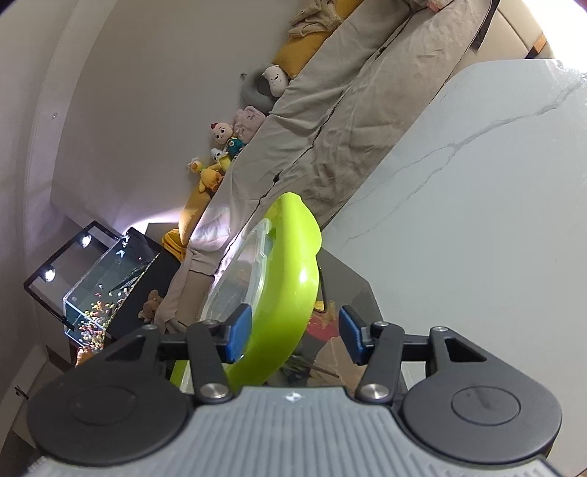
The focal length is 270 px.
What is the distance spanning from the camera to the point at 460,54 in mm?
630

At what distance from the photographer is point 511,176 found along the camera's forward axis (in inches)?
8.20

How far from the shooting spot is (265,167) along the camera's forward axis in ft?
4.96

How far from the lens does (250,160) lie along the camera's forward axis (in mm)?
1522

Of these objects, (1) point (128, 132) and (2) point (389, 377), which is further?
(1) point (128, 132)

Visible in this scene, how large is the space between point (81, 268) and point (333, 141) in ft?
9.80

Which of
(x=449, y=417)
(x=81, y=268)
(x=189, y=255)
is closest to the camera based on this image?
(x=449, y=417)

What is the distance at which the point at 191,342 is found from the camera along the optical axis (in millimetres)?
79

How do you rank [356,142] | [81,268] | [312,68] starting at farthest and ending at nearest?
1. [81,268]
2. [312,68]
3. [356,142]

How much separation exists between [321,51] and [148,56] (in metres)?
1.19

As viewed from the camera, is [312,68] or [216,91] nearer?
[312,68]

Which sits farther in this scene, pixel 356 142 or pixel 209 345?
pixel 356 142

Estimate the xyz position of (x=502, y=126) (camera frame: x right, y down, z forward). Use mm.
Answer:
(264, -152, 245)

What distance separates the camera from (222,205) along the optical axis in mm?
1650

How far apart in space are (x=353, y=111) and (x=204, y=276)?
135.8 centimetres

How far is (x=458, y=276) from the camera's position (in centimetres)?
22.6

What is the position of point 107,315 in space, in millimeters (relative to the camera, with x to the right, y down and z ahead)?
(-1151, 426, 1356)

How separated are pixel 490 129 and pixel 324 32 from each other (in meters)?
1.36

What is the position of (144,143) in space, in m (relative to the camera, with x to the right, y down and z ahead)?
(-1.079, -0.743, 1.661)

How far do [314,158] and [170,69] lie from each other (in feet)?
4.20

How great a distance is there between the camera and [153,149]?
5.540 ft

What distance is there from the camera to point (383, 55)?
912 mm

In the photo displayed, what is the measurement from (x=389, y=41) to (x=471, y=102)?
3.269ft
